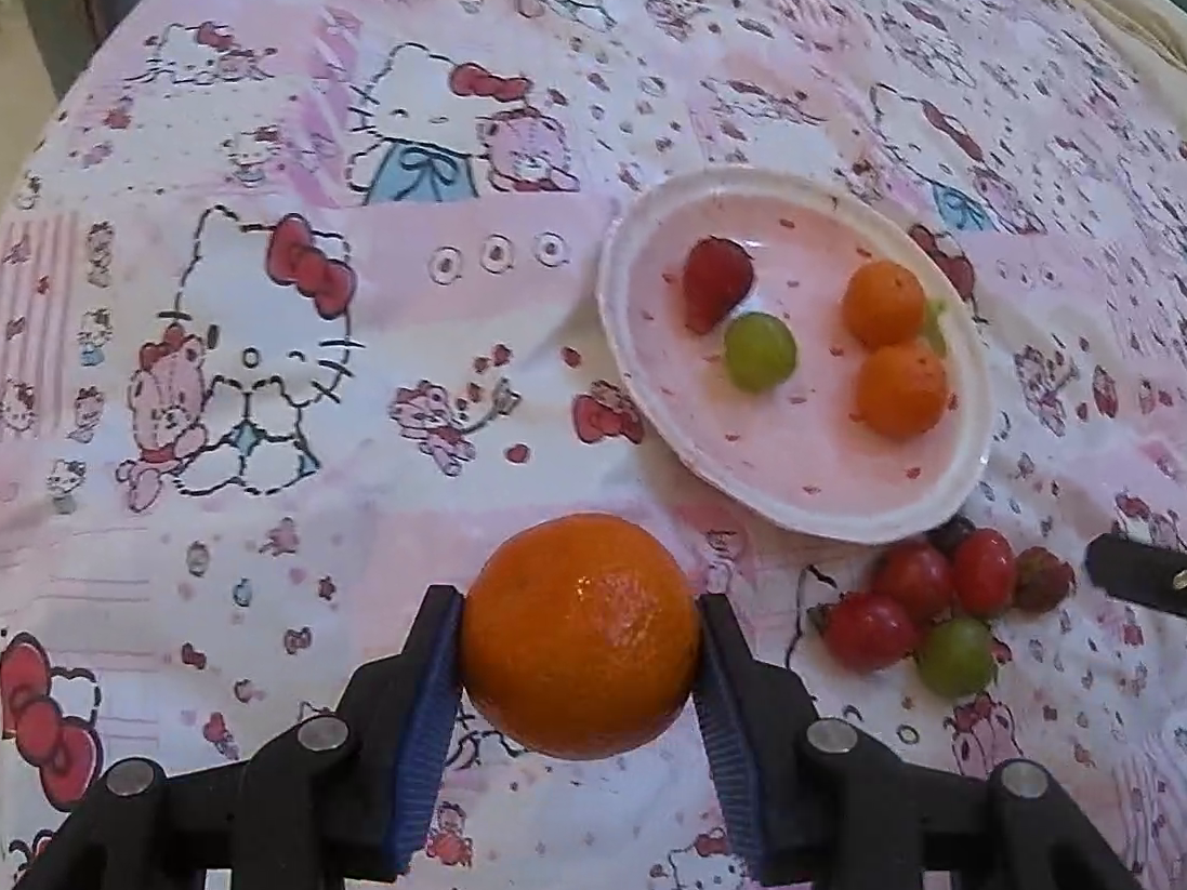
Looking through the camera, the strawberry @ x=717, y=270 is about 27.8 centimetres away.
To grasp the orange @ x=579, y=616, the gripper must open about 3.8 centimetres.
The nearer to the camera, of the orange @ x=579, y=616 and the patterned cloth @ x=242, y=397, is the orange.
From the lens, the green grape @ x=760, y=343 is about 26.7 centimetres away.
